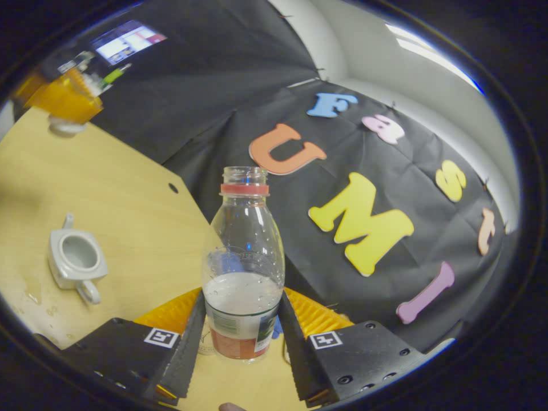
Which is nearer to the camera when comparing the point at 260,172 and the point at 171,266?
the point at 260,172

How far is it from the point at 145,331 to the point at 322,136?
948 mm

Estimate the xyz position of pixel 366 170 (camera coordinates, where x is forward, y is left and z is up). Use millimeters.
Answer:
(698, -397, 168)

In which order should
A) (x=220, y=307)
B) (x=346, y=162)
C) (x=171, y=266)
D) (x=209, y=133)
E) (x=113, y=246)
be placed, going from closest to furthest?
(x=220, y=307), (x=113, y=246), (x=171, y=266), (x=346, y=162), (x=209, y=133)

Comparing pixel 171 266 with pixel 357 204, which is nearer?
pixel 171 266

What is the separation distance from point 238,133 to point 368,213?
759mm

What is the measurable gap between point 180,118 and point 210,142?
238 mm

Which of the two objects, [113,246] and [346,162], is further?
[346,162]

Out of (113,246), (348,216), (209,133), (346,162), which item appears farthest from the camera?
(209,133)

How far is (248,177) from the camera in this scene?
106 millimetres

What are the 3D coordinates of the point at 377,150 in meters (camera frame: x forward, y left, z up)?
(0.748, -0.507, 0.298)

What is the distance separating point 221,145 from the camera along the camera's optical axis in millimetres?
877

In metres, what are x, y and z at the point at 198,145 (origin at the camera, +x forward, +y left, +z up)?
(0.917, 0.414, 0.387)

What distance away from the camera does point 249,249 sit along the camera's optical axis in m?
0.10

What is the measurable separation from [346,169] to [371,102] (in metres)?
0.82

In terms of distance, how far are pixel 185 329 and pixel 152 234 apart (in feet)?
1.20

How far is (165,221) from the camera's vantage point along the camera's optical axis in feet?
1.45

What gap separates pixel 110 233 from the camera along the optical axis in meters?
0.23

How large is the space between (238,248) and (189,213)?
587 mm

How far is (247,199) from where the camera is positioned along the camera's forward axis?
109 millimetres

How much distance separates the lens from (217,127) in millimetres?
952

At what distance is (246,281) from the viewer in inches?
3.91

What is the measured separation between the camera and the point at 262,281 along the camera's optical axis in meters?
0.10
